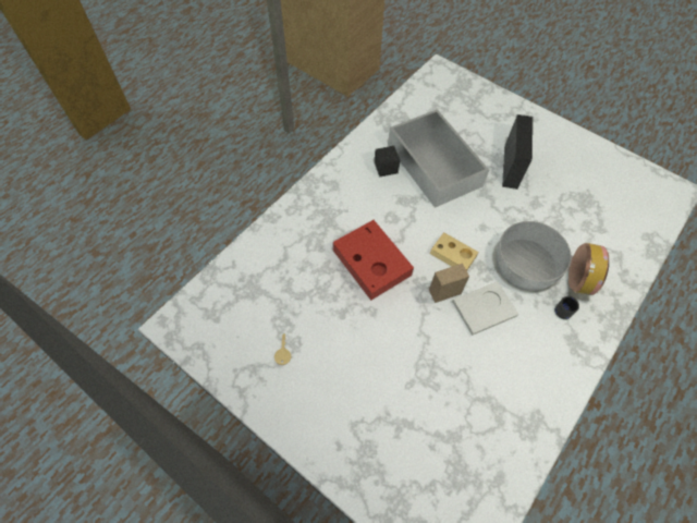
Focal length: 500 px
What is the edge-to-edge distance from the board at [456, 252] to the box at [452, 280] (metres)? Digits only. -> 0.023
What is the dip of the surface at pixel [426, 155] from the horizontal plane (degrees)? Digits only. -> 0
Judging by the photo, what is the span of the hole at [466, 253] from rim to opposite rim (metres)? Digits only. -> 0.022
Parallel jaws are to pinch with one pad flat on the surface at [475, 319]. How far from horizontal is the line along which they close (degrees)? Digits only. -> 90
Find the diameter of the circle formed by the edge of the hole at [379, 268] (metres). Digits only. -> 0.028
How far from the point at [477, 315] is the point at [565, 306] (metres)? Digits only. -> 0.156
